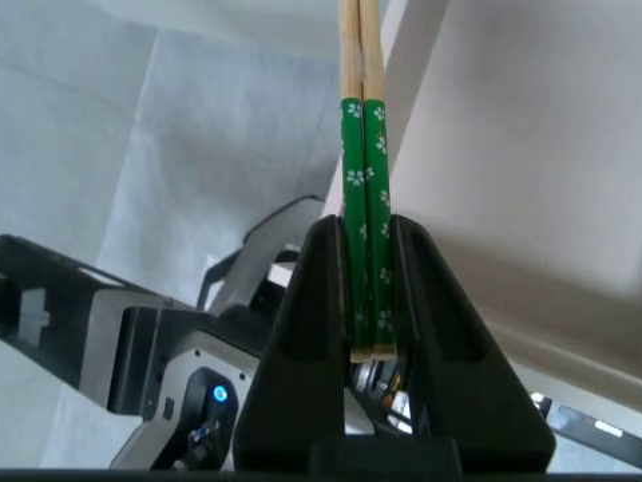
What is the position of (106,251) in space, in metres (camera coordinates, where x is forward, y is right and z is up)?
(1.358, -0.662, -0.032)

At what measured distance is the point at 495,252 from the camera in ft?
1.735

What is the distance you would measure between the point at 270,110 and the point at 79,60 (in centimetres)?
46.9

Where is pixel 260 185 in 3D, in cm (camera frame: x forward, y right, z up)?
(110.8, -15.4, 14.0)

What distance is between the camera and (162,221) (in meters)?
1.253

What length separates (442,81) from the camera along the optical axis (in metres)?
0.554

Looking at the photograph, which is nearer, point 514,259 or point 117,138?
point 514,259

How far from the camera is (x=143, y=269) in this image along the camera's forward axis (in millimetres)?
1297

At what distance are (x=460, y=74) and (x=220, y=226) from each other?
78.4cm

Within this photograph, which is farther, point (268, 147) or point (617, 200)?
point (268, 147)

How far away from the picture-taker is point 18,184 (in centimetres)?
105.5

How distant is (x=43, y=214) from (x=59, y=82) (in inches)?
13.28

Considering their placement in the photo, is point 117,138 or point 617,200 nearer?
point 617,200

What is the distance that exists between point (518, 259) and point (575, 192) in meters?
0.101

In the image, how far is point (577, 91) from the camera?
19.67 inches

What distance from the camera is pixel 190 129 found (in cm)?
119.8

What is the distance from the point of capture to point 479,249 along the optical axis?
0.535 meters

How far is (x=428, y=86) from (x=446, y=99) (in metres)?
0.029

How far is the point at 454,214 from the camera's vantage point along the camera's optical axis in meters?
0.548

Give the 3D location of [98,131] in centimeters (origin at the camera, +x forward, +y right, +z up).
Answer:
(117.0, -59.2, 29.0)

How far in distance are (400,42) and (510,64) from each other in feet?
0.538
